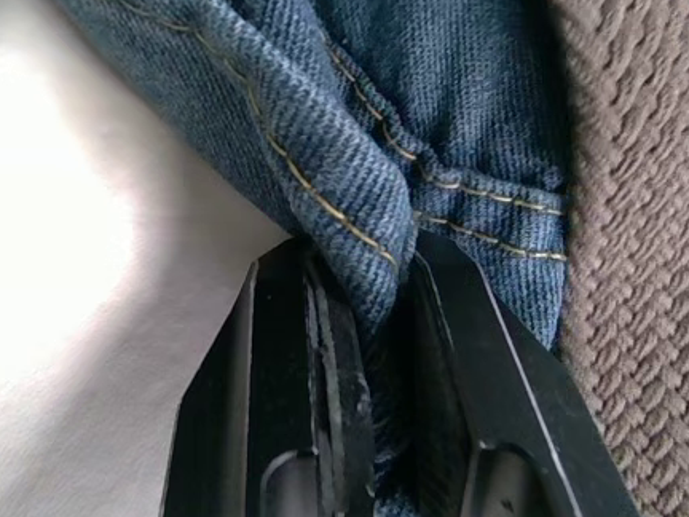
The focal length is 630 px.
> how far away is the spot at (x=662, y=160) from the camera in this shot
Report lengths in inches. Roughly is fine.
4 in
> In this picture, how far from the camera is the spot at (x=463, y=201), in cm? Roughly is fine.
9 cm
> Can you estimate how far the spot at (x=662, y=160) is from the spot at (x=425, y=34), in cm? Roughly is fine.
4 cm
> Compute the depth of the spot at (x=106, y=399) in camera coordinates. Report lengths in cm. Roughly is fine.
9 cm
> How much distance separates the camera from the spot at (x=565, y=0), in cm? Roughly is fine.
8 cm
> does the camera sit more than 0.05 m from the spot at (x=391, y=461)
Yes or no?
yes
